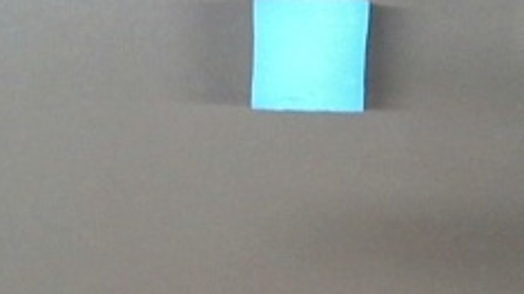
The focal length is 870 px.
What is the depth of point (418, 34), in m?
0.507
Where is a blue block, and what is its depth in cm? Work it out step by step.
Location: (311, 41)
Edge pixels: (255, 52), (367, 55)
Span in pixels = √((367 − 255)² + (55 − 52)²) = 112 px
True span ≈ 5.8 cm
Depth = focal length × true span / span in pixels = 870 × 5.8 / 112 = 45.1 cm
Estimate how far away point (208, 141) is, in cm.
52.1
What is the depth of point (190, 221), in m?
0.530
